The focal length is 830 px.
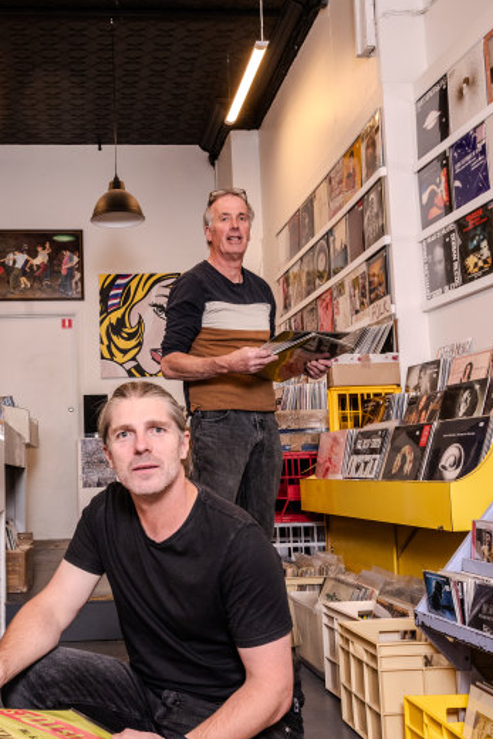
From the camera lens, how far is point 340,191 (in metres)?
5.14

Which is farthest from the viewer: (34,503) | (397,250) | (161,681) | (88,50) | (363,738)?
(34,503)

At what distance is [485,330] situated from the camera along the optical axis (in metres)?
3.58

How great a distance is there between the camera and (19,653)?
1809 millimetres

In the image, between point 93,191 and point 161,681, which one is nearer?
point 161,681

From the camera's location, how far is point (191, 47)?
6.66 metres

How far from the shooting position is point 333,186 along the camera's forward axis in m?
5.31

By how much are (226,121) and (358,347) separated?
3496mm

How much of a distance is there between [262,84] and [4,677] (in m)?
6.29

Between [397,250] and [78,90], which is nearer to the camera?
[397,250]

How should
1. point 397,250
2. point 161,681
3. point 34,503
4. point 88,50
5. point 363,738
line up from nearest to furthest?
point 161,681 < point 363,738 < point 397,250 < point 88,50 < point 34,503

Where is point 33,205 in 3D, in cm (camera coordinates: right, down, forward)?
(-211, -162, 817)

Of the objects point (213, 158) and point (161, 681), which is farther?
point (213, 158)

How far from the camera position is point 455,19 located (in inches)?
156

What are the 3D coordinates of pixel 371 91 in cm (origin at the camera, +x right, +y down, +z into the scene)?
(66, -148, 453)

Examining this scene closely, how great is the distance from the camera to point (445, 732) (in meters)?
1.96

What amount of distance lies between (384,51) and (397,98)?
255mm

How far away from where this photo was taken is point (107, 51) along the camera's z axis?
6.60 m

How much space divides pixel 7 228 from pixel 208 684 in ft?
22.9

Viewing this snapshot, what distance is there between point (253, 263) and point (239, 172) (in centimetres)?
87

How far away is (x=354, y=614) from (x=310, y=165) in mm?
3911

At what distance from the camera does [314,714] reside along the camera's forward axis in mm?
2734

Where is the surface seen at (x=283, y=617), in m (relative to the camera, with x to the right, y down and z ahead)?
(0.08, 0.51, 1.70)
